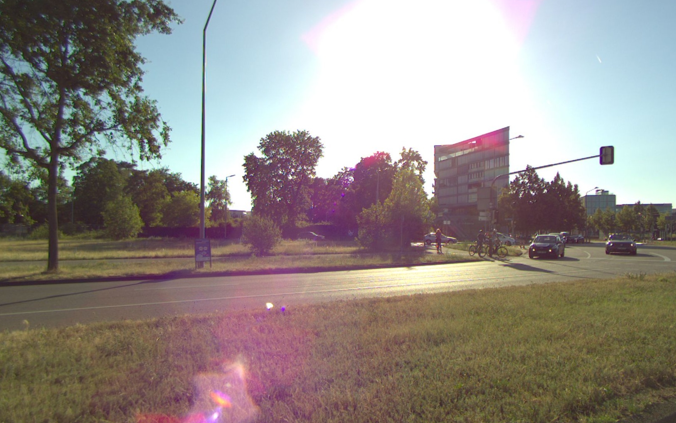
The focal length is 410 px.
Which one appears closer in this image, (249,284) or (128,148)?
(249,284)

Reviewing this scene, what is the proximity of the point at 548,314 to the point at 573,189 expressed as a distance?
8456cm

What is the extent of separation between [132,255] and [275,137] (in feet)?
185

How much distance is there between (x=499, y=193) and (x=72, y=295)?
6901 centimetres

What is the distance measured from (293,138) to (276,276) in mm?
61638

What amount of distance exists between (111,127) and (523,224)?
71.4 metres

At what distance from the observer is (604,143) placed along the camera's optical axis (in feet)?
76.7

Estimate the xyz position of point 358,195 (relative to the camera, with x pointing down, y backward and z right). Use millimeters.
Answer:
(-2682, -71624, 3528)

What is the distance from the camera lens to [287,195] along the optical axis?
7764 cm

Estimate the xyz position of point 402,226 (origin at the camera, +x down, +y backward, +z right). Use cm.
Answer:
(126, -3449, 537)

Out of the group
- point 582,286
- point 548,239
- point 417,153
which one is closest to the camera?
point 582,286

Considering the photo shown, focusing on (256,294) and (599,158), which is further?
(599,158)

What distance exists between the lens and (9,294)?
912 centimetres

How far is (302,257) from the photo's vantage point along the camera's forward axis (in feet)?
64.9

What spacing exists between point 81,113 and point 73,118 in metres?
2.33

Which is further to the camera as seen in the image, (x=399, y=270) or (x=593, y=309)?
(x=399, y=270)

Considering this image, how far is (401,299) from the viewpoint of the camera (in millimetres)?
7009

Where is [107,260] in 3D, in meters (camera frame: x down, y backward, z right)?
(2.05, -17.14, -9.91)

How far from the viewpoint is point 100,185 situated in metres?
77.8

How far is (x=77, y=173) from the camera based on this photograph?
7576 cm

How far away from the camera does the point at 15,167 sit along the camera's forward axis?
14678 millimetres

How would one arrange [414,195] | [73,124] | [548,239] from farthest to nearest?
[414,195]
[548,239]
[73,124]

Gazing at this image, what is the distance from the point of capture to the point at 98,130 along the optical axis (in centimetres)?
1456
